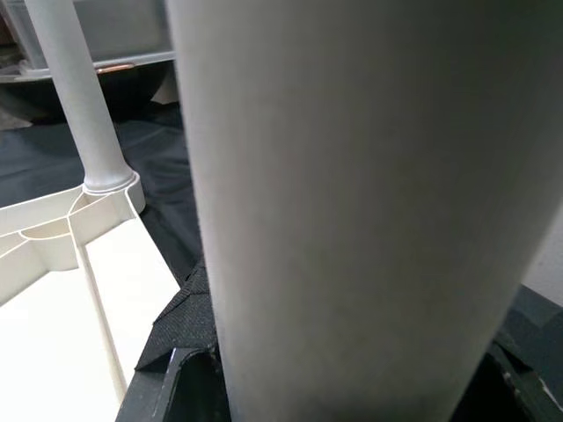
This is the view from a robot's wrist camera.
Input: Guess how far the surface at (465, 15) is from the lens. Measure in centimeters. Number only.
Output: 3.4
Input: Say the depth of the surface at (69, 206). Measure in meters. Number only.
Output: 0.297
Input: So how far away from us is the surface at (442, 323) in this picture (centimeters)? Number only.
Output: 5.2
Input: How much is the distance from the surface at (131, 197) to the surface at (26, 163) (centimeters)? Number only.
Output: 17.4
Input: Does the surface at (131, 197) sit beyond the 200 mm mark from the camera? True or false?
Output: true
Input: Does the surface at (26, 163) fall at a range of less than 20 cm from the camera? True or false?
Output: false
